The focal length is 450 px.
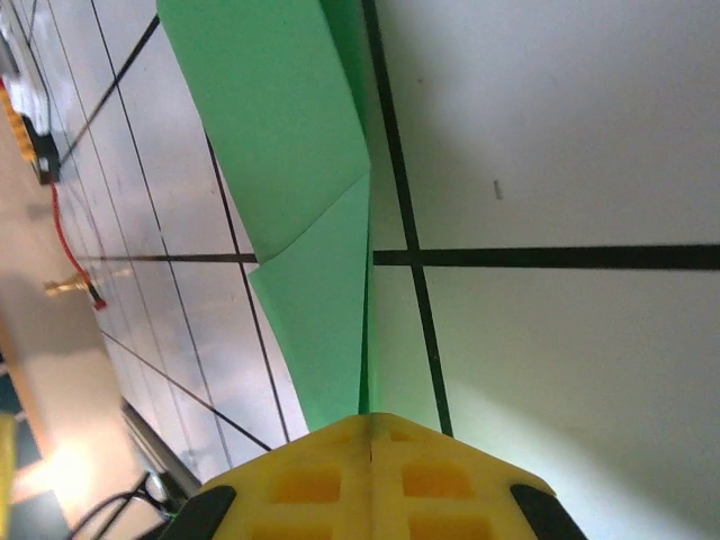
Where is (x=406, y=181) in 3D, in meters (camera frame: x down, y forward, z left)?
(-0.021, 0.101, -0.011)

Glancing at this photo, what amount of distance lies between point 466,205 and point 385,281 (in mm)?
35

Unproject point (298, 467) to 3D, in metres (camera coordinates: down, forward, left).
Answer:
(0.031, 0.071, 0.010)

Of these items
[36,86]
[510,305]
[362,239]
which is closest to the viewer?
[510,305]

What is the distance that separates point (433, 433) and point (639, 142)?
0.057 metres

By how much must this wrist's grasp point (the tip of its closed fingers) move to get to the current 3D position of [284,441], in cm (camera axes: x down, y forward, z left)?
(4.3, 11.3, 3.7)

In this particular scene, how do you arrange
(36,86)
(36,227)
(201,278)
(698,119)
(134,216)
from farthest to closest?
(36,227) → (36,86) → (134,216) → (201,278) → (698,119)

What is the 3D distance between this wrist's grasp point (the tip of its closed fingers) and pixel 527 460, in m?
0.036

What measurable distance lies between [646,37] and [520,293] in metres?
0.046

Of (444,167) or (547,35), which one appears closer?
(547,35)

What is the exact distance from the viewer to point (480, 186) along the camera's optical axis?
0.087 metres

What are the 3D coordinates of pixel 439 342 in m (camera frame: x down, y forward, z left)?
(0.017, 0.108, -0.019)

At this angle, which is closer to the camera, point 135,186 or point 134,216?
point 135,186

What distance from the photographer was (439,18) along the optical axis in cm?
8.3

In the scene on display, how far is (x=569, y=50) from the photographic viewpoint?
2.67 inches

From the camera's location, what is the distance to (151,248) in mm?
285

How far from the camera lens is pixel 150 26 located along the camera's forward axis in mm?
185

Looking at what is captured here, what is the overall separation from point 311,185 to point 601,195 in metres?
0.079

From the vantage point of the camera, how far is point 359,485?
0.209ft

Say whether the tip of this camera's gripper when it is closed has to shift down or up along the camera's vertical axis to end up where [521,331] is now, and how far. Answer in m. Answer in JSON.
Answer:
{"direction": "up", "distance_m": 0.023}

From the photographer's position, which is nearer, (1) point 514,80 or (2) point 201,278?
(1) point 514,80

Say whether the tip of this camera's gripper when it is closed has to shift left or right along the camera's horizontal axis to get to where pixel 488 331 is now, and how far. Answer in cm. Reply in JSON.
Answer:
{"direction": "right", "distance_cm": 2.6}

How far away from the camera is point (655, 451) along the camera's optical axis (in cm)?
7.6

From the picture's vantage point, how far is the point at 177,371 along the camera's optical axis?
331 mm

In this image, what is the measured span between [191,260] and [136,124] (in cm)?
8.0

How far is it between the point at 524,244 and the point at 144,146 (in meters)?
0.220

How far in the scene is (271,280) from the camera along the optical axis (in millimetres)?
162
